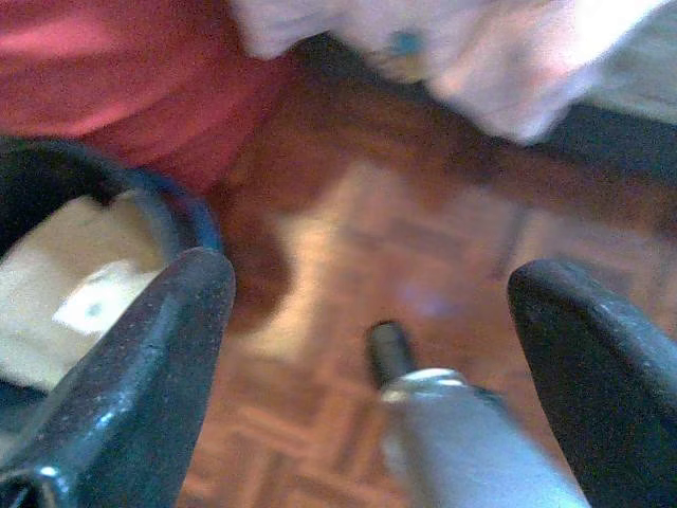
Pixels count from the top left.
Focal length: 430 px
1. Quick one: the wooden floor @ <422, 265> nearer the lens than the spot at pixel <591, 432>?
No
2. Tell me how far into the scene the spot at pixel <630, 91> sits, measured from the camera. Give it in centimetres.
Roughly 42.0 centimetres
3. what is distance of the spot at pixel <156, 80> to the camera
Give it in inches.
Roughly 17.5 inches
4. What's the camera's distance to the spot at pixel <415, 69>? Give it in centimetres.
Roughly 43.8 centimetres
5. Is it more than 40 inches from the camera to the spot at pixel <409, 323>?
No
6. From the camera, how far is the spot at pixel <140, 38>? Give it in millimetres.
Roughly 405 millimetres
